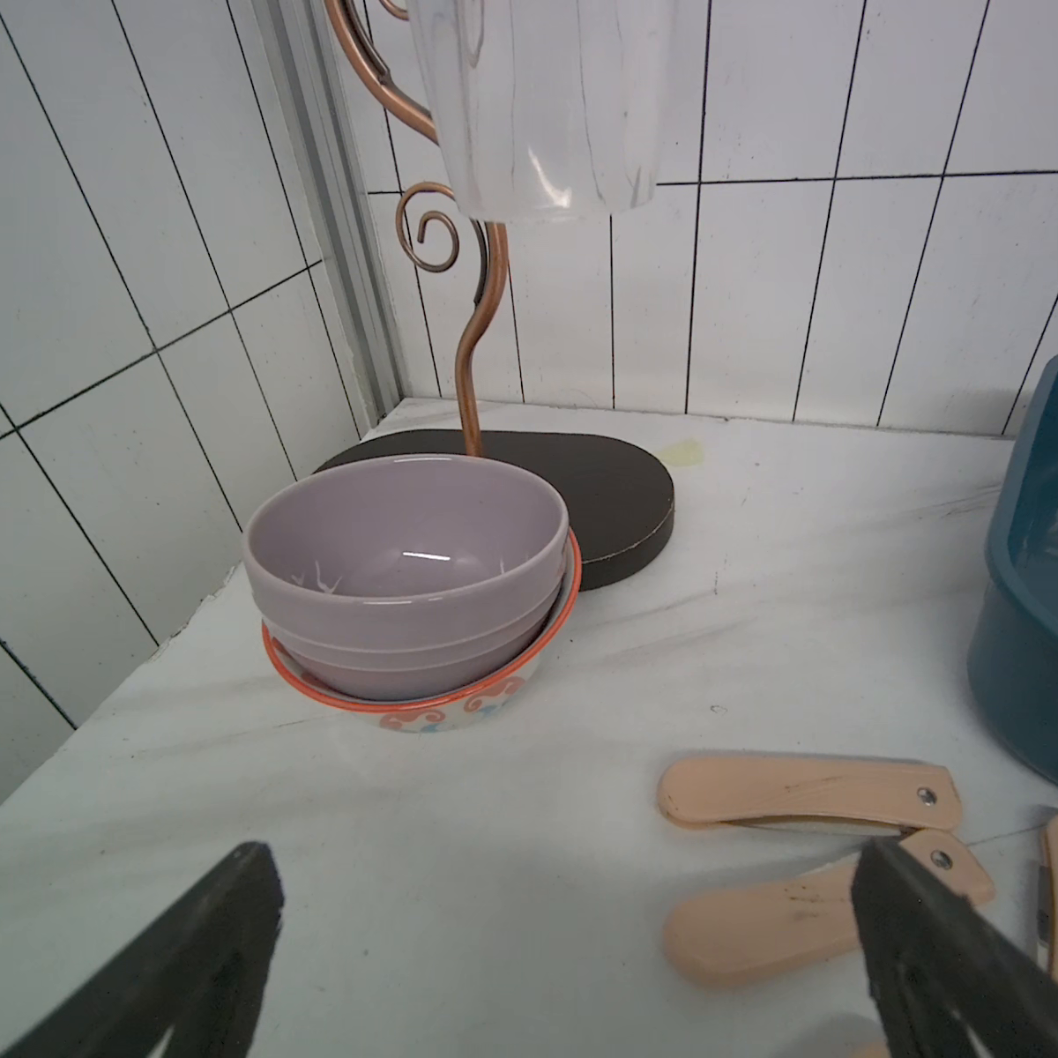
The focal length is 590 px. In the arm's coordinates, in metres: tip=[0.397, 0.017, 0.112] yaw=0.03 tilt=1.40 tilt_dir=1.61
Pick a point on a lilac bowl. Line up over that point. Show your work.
Lilac bowl: at (408, 557)
Where the gripper would land: below the picture
Offset right in the picture ≈ -0.064 m
Offset up in the picture ≈ 0.151 m
Picture right, in the arm's axes = (cos(yaw), sin(yaw)) = (cos(0.03), sin(0.03)) = (1.000, 0.030)
Picture up, in the arm's axes = (-sin(yaw), cos(yaw)) = (-0.030, 1.000)
Move = offset right * picture right + offset up * picture up = -0.064 * (1.000, 0.030) + 0.151 * (-0.030, 1.000) = (-0.069, 0.149) m
Goal = tip + move = (0.397, 0.017) + (-0.069, 0.149) = (0.328, 0.166) m
Length of the move = sqrt((-0.069)^2 + 0.149^2) = 0.164 m
Already lined up (within 0.02 m)? 0.164 >= 0.02, so no
